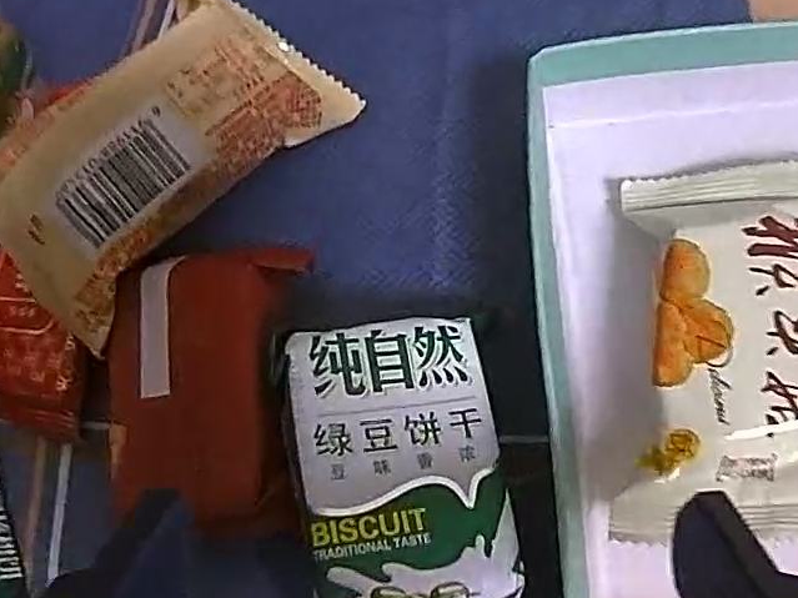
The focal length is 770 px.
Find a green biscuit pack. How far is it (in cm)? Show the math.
Location: (411, 533)
Edge pixels: (302, 509), (504, 475)
Apparent size = sqrt((504 - 302)^2 + (509 - 475)^2) = 205 px
Real size: about 4.1 cm
Distance from the camera = focal length * real size / apparent size = 770 * 4.1 / 205 = 15.4 cm
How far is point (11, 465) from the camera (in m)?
0.197
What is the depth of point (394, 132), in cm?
21.3
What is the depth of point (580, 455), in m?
0.168
